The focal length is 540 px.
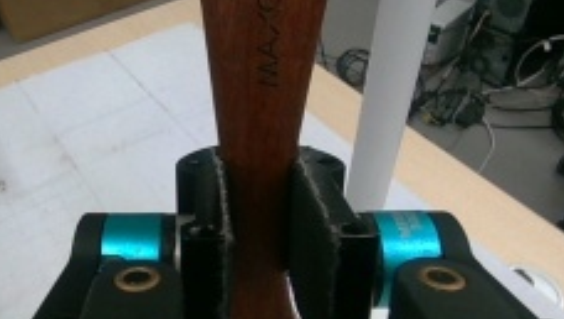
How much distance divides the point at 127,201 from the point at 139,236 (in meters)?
0.449

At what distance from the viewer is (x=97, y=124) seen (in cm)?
59.5

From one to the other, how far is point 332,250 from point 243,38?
3.5 cm

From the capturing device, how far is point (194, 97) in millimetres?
634

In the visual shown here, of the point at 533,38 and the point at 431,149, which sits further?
the point at 533,38

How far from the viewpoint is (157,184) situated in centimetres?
52.7

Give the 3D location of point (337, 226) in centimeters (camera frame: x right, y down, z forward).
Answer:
(0.8, 1.0, 7.9)

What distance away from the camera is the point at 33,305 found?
420mm

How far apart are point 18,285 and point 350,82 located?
1.423 metres

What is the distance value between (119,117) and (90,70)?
0.369 ft

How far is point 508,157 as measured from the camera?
158.9cm

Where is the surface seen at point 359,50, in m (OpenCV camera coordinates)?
(0.251, -0.363, 1.869)

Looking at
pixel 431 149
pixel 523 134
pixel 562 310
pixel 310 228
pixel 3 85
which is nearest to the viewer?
pixel 310 228

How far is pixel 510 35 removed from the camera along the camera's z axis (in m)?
1.638

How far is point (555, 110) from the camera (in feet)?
5.458

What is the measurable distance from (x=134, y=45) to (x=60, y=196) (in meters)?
0.285

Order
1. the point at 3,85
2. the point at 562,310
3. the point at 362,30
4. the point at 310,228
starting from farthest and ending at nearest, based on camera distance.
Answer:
1. the point at 362,30
2. the point at 3,85
3. the point at 562,310
4. the point at 310,228

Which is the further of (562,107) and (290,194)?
(562,107)

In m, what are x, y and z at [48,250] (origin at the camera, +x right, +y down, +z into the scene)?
(-0.213, 0.084, 0.462)

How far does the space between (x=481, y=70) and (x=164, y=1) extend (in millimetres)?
1227

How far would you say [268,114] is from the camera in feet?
0.300

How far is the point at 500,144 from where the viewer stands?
162.2 cm

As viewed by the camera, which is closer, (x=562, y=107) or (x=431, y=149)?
(x=431, y=149)
